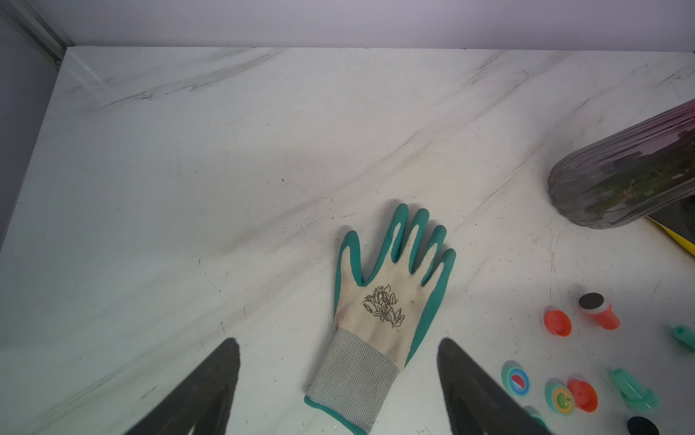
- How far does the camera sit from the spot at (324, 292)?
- 27.2cm
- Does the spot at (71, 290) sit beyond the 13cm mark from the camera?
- yep
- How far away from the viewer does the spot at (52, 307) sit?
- 24.5cm
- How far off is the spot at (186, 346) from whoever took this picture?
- 24.5cm
